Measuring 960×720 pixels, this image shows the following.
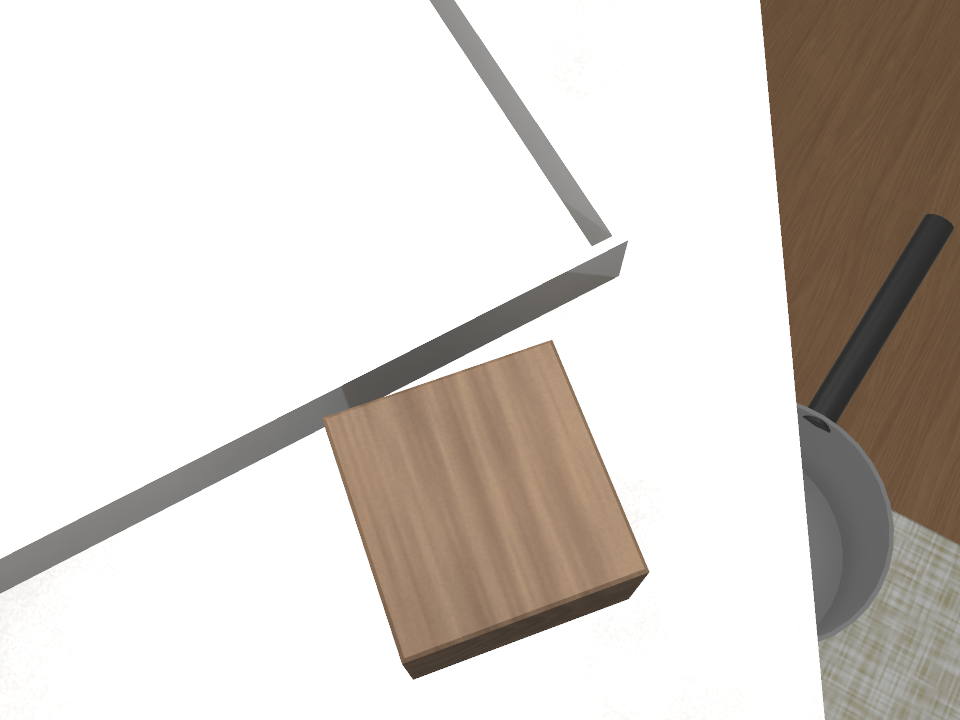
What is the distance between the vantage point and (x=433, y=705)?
0.242 m

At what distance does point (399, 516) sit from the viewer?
22.1 centimetres

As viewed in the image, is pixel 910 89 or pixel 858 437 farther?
pixel 910 89

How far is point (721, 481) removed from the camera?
0.853ft

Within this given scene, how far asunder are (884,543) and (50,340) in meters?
0.595

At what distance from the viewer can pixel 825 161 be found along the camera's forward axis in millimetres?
1626

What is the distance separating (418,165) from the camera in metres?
0.289

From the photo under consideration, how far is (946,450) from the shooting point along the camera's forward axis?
146.1 centimetres

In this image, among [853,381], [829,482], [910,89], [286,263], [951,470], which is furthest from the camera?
[910,89]

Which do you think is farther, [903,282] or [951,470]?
[951,470]

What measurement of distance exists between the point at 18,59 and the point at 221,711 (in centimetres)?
18.7

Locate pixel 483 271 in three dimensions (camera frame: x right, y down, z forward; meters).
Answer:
(0.001, -0.023, 0.277)

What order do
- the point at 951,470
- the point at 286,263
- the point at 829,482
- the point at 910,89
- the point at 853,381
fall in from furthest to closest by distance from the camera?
1. the point at 910,89
2. the point at 951,470
3. the point at 829,482
4. the point at 853,381
5. the point at 286,263

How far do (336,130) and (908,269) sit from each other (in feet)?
1.877

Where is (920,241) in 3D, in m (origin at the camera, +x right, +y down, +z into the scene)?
(0.309, -0.083, 0.759)

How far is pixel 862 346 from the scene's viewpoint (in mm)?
747

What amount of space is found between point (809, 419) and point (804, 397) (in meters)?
0.776

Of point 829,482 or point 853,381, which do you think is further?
point 829,482

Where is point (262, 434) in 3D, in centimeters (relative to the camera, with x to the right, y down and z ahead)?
(-5.0, 1.7, 24.9)

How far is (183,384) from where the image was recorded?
266 mm

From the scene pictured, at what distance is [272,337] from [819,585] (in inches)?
24.44

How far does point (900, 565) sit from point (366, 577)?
648 mm

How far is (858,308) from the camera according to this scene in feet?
5.046
